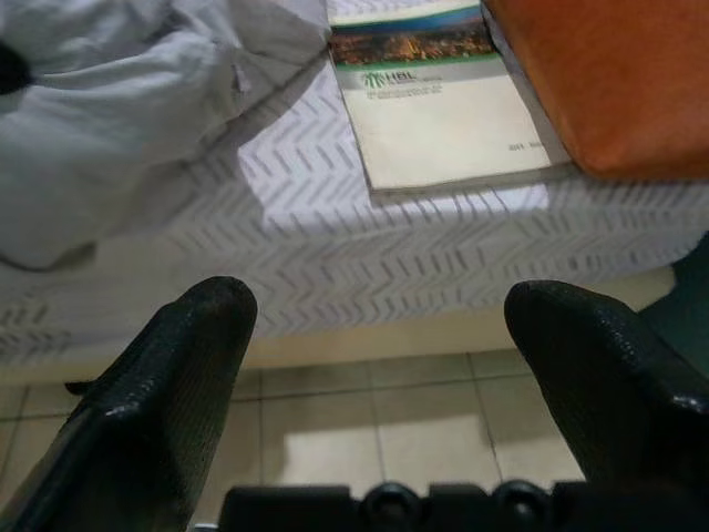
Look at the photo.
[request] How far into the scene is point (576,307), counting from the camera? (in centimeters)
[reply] Approx. 8.0 centimeters
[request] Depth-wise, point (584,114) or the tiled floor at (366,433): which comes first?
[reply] Point (584,114)
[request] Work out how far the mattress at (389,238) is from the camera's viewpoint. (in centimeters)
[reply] Approx. 42.8 centimeters
